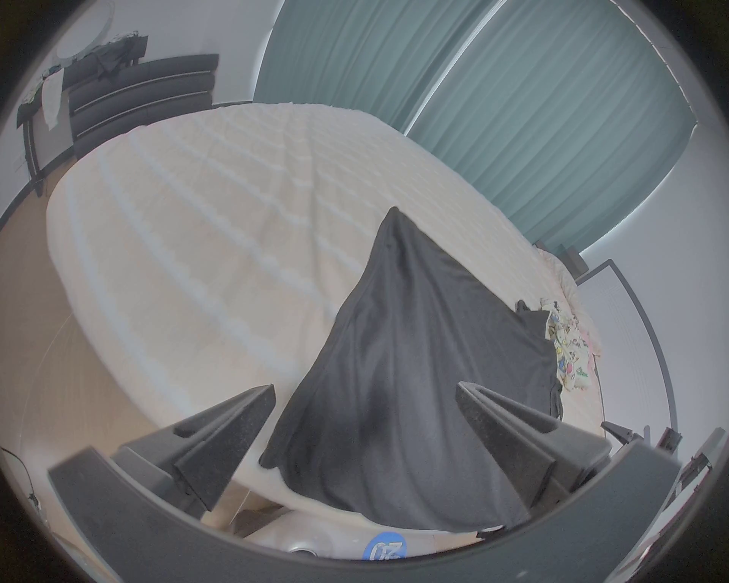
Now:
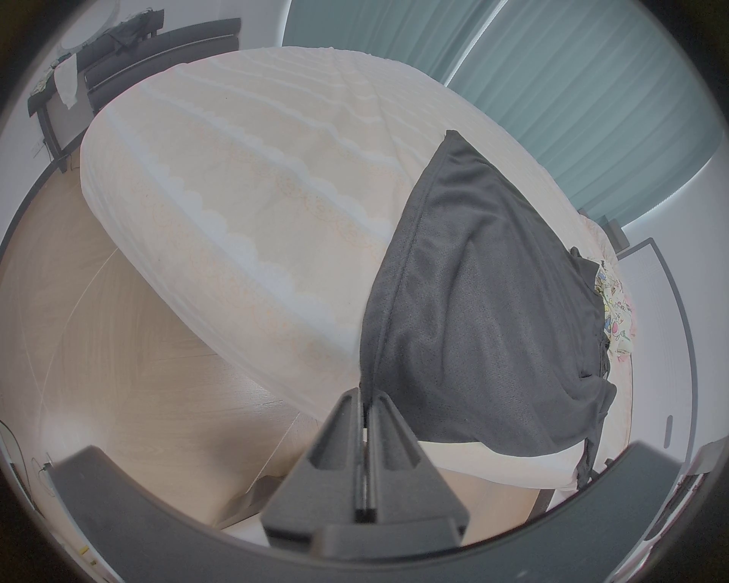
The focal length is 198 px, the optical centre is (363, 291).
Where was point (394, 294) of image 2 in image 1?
[295, 429]
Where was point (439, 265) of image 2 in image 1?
[340, 395]
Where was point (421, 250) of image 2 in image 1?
[323, 384]
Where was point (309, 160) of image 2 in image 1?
[228, 296]
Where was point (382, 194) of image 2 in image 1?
[294, 326]
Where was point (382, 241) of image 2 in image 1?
[288, 381]
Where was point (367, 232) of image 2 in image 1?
[275, 374]
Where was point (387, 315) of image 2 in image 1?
[290, 445]
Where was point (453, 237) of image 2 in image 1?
[358, 362]
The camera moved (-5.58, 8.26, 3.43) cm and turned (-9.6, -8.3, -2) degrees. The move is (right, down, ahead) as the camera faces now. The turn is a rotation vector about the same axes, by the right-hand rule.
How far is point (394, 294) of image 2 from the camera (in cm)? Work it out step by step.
In image 1: (295, 429)
Lens distortion: too large to triangulate
Estimated depth ≈ 12.3 cm
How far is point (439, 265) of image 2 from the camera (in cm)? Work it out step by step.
In image 1: (340, 395)
Lens distortion: too large to triangulate
Estimated depth ≈ 14.3 cm
